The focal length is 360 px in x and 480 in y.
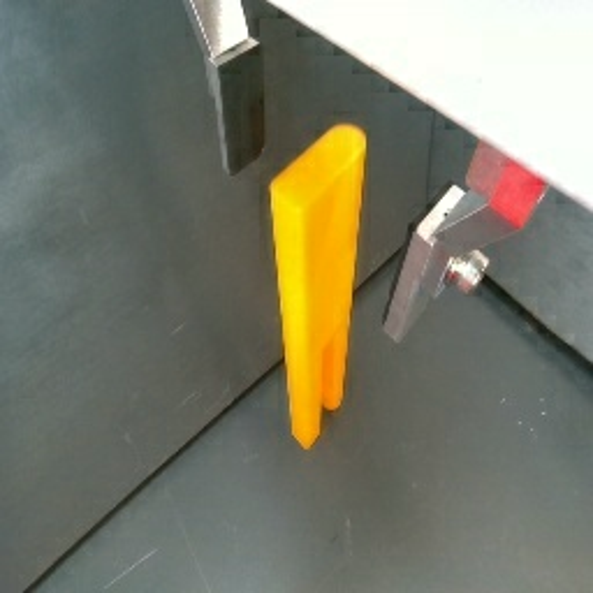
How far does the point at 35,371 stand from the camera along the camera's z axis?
193 millimetres

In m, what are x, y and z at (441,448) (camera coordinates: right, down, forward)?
(0.095, 0.070, 0.226)

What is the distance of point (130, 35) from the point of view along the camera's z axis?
0.679ft

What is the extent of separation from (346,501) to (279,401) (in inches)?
2.55

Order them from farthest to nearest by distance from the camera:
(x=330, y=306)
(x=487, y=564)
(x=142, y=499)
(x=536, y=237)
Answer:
(x=536, y=237)
(x=142, y=499)
(x=487, y=564)
(x=330, y=306)

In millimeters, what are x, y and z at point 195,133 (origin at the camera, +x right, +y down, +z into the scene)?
(-58, -77, 224)

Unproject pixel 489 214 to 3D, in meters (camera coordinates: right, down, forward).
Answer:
(0.050, -0.016, 0.091)

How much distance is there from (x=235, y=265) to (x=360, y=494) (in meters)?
0.132

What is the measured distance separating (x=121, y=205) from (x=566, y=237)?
29.0cm

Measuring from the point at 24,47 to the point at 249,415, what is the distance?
0.200 m

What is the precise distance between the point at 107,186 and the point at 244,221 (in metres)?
0.082

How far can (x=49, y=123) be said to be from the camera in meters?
0.192

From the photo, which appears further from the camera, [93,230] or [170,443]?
[170,443]

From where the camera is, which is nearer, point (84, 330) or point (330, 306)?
point (330, 306)

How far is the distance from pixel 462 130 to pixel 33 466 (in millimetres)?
342

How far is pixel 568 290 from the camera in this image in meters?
0.244

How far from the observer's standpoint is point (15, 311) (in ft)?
0.618

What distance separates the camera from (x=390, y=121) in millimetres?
285

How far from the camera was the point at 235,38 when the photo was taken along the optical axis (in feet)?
0.359

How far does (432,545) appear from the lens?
7.89 inches

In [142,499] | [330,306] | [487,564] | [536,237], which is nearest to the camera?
[330,306]

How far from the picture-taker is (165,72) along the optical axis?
21.5cm

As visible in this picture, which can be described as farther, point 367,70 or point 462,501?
point 367,70
